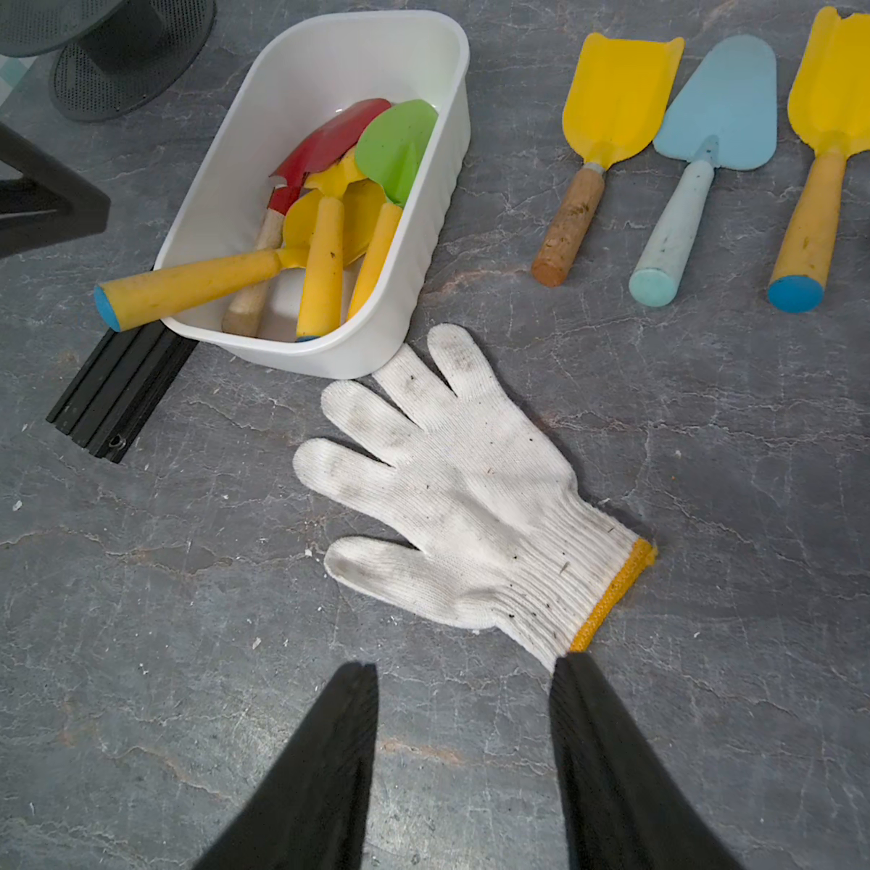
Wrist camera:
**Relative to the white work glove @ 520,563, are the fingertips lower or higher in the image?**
lower

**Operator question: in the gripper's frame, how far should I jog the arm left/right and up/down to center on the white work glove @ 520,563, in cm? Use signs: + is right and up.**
3, -9

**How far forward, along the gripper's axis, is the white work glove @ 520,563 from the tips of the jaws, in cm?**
14

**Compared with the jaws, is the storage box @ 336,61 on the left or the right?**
left

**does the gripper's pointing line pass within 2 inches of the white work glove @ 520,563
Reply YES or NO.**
NO

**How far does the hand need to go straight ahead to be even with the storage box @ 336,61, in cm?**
38

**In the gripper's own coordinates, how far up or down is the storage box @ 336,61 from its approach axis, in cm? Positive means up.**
15

